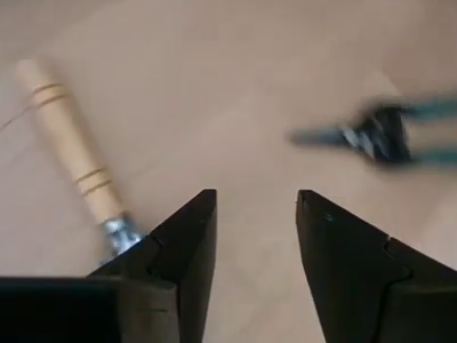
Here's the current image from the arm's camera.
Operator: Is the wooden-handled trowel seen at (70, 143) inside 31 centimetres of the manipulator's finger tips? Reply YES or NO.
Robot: YES
